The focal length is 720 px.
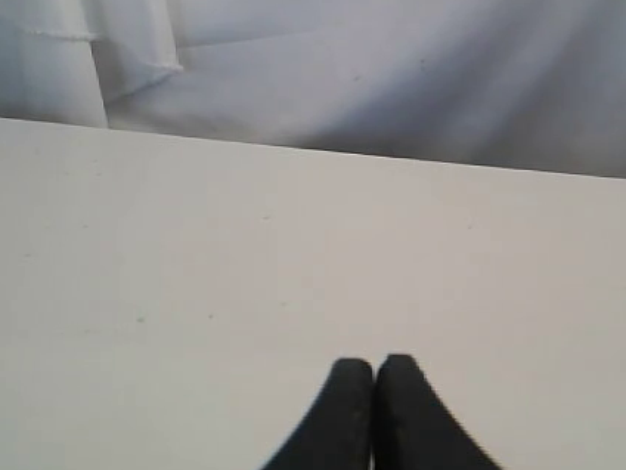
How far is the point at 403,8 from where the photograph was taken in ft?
2.58

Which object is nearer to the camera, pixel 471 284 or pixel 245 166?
pixel 471 284

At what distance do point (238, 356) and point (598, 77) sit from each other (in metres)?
0.58

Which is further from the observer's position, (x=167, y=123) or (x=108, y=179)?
(x=167, y=123)

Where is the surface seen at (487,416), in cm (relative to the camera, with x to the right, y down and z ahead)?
(9.6, 9.9, 39.2)

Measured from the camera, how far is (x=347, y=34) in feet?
2.64

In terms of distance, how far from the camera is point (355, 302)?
1.579ft

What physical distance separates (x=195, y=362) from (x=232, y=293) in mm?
72

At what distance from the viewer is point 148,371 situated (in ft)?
1.37

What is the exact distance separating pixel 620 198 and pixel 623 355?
23.3 centimetres

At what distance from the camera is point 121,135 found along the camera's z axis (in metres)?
0.71

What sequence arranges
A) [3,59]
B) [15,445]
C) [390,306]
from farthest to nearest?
[3,59], [390,306], [15,445]

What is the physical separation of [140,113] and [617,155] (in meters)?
0.57

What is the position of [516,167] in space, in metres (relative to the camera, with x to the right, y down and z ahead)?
(0.247, -0.082, 0.869)

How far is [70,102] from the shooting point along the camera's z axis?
2.697 feet

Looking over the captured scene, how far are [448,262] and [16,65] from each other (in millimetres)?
542

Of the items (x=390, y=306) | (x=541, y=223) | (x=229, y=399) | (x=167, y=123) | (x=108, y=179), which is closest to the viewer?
(x=229, y=399)

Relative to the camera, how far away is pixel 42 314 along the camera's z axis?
0.47 meters

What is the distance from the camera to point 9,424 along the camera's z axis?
38.3 cm

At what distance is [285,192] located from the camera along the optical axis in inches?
24.41

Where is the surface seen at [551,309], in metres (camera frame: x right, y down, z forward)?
(0.161, 0.050, 0.480)

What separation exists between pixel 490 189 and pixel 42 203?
1.221ft

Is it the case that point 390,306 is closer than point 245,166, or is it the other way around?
point 390,306
